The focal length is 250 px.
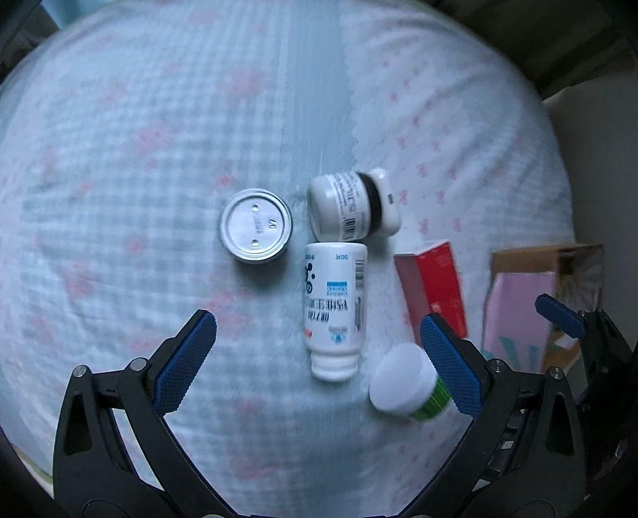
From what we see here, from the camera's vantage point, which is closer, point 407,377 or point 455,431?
point 407,377

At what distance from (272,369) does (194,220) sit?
134mm

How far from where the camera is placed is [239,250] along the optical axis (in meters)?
0.153

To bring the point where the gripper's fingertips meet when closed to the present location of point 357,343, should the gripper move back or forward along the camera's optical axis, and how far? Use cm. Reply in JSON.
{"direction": "forward", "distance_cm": 3.3}

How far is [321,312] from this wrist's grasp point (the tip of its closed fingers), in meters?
0.032

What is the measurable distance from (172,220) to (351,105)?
0.205 m

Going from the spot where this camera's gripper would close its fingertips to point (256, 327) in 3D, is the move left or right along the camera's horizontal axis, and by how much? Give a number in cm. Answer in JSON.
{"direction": "left", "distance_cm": 4.8}

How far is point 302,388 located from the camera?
18.1cm

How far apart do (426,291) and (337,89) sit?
0.221m

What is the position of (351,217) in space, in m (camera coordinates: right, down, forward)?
(0.022, -0.020, 0.159)

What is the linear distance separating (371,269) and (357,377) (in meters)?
0.097

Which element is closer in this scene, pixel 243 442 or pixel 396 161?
pixel 243 442

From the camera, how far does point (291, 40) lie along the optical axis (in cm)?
21.9

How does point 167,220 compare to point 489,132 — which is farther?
point 489,132

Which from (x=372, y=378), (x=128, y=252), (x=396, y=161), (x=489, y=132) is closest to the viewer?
(x=128, y=252)

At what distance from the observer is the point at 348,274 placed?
0.161 metres

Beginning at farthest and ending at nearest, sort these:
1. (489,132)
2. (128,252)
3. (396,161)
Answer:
(489,132) → (396,161) → (128,252)

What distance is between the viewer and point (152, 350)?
15.4 centimetres

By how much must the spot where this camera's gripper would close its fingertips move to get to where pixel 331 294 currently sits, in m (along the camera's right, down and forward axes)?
(0.009, -0.004, 0.029)

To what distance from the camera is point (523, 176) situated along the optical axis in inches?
11.75

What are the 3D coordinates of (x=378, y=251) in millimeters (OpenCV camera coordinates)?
(52, 2, 212)

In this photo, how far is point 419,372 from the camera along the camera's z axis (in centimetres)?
15.9

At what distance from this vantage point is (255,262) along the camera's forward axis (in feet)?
0.516

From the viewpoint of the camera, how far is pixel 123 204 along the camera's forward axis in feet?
0.524

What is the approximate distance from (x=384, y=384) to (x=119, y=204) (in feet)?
0.921

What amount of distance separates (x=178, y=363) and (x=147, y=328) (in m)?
0.123

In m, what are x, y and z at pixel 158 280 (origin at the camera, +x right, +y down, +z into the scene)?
(-0.127, 0.025, 0.163)
